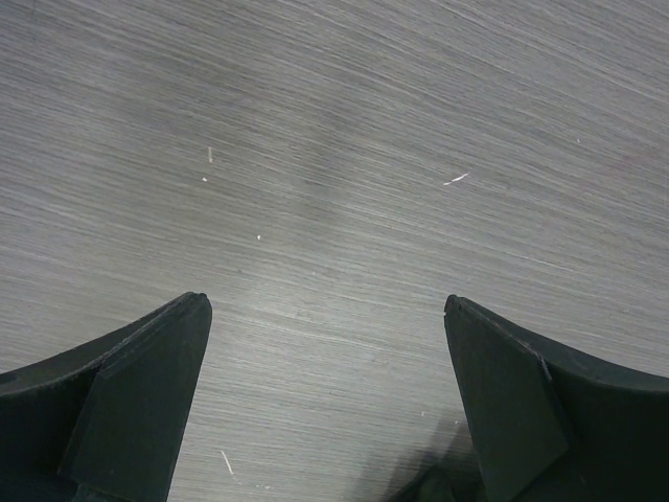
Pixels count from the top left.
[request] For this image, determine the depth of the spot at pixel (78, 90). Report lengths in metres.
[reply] 0.264
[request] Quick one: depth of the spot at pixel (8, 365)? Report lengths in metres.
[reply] 0.287
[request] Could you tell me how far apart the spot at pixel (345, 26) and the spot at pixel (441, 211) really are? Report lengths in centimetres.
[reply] 15.3
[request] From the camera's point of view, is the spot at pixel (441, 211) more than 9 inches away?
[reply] yes
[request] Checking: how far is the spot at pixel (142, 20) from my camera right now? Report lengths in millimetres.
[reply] 263
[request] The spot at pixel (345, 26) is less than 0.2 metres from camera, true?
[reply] no
